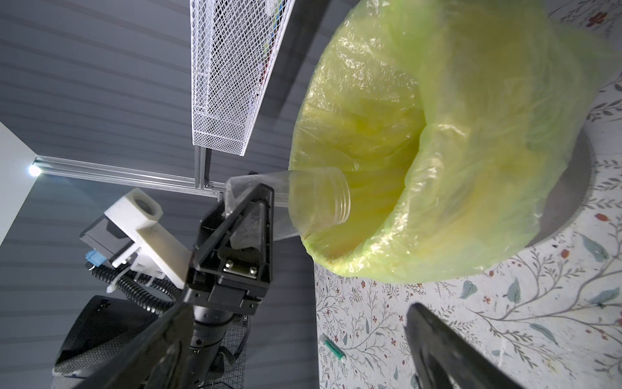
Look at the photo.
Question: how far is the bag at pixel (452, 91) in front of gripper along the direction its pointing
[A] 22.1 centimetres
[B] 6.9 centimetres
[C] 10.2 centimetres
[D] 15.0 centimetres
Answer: [B]

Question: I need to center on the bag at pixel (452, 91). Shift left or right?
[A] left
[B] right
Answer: [B]

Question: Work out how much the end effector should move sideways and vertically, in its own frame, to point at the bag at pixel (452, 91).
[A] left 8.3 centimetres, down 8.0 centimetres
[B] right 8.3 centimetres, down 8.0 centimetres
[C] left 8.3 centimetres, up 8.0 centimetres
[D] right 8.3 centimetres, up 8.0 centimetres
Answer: [D]

